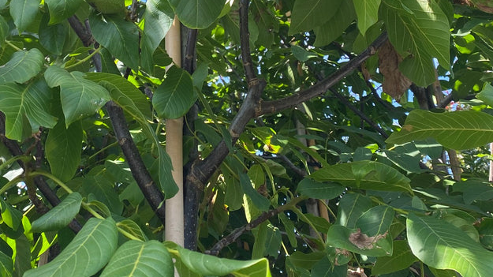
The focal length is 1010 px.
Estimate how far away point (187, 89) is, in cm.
117.0
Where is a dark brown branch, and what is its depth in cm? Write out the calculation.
Pixel: (322, 84)
Edge pixels: (258, 115), (386, 39)
Apparent size = √((386 − 258)² + (115 − 39)²) = 149 px
Real size ≈ 18.0 cm
Depth = focal length × real size / apparent size = 1010 × 18.0 / 149 = 122.0 cm
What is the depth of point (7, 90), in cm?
101.1
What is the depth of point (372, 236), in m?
1.071
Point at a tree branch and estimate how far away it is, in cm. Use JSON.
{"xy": [73, 20], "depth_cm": 123.4}
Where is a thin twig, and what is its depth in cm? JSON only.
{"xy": [246, 23], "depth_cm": 117.7}
